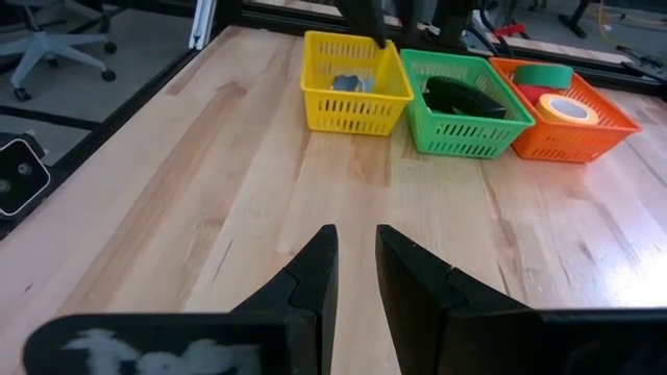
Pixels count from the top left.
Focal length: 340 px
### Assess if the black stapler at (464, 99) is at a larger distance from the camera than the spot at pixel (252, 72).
nope

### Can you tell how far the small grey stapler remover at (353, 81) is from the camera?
37.1 cm

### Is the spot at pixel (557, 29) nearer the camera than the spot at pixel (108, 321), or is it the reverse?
the spot at pixel (108, 321)

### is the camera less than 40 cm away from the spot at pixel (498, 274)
yep

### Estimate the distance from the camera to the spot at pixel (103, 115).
167.8 cm

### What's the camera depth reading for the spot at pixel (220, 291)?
22.4 cm

